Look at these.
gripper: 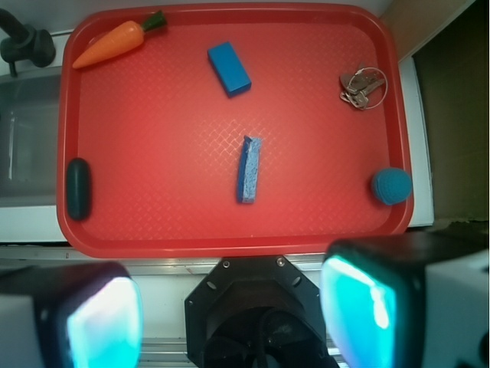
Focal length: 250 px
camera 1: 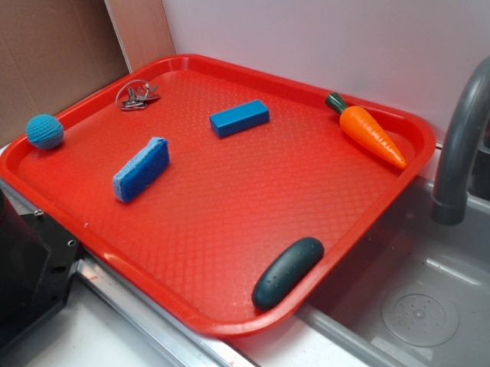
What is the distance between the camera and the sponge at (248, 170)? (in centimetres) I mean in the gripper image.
26.3
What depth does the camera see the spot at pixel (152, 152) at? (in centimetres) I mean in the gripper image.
28.0
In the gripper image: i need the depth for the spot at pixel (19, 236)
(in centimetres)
27.8
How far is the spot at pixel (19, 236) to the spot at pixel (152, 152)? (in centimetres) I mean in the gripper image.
18.9
